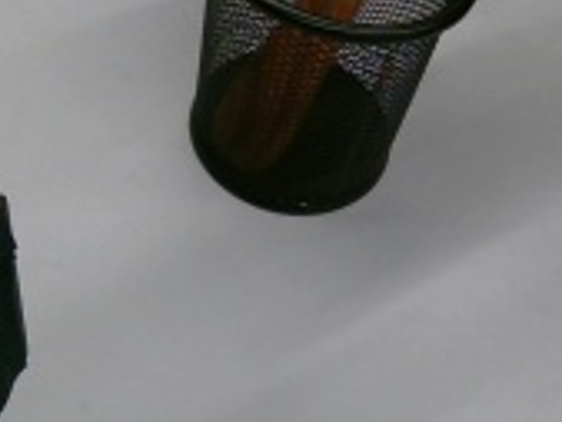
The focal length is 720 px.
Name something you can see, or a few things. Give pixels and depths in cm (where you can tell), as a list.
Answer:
- brush handle (320,8)
- cup (330,74): 21.8 cm

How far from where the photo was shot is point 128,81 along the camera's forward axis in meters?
0.305

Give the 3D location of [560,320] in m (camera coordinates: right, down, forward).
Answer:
(0.108, 0.043, 0.272)

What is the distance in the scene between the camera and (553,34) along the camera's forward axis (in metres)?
0.364

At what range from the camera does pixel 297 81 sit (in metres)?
0.224

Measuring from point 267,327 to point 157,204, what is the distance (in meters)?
0.063

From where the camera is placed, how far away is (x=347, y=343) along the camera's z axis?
25.4 cm

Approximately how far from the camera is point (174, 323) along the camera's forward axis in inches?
9.81

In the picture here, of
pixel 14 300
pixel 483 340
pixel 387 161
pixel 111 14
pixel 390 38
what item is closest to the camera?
pixel 14 300

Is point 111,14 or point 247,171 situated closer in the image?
point 247,171

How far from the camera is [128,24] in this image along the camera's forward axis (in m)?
0.322

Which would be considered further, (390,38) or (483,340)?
(483,340)

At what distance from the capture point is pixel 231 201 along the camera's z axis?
28.0 cm

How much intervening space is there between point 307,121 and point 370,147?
0.033 m

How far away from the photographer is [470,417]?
0.806ft

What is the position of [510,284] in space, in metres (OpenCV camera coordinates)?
(0.090, 0.029, 0.278)

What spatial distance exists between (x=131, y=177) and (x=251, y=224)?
49mm

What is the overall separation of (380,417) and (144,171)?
0.127 metres
